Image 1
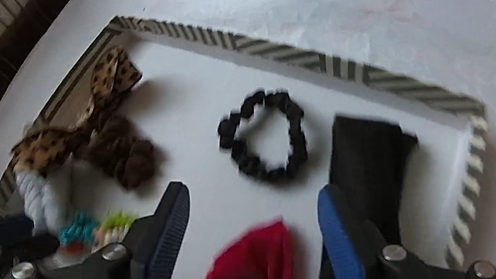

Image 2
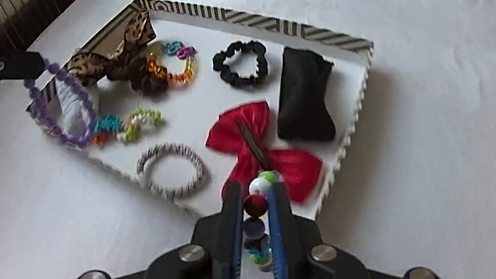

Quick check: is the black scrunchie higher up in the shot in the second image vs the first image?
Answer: yes
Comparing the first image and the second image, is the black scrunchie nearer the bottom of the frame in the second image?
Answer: no
